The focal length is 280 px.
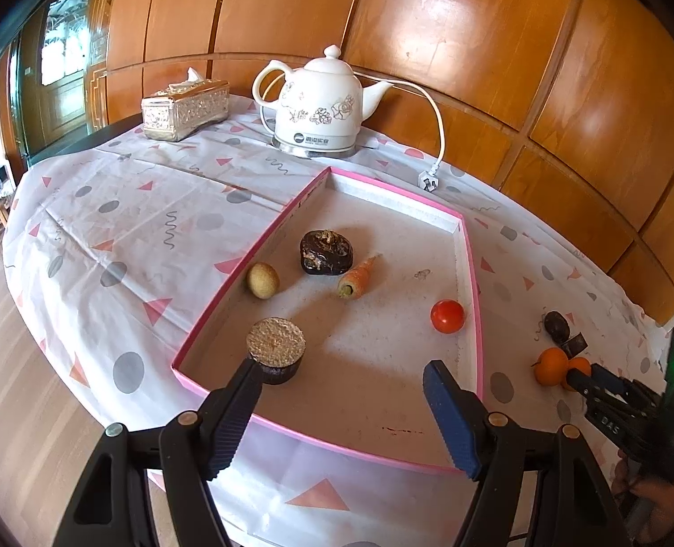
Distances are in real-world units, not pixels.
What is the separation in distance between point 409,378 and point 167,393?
6.57 inches

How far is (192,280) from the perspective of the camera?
0.678 feet

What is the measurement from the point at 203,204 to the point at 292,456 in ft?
0.89

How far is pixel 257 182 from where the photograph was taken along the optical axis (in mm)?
333

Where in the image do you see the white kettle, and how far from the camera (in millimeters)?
(320, 108), 362 millimeters

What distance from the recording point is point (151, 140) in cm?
40.9

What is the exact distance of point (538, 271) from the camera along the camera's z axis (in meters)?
0.35

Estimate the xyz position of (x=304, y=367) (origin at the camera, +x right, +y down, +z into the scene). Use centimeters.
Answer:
(-2.2, 6.2, 17.3)

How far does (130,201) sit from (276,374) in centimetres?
30.0

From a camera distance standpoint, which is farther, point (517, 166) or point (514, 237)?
point (517, 166)

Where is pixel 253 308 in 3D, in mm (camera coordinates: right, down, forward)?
(-62, 25, 196)

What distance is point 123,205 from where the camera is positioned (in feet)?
0.85

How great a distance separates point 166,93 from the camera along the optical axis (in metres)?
0.36

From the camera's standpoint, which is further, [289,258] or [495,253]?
[495,253]

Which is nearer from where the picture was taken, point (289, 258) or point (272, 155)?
point (289, 258)

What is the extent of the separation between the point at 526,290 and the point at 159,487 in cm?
43.5

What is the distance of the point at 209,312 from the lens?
0.523 feet

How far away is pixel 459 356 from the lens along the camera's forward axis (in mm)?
200
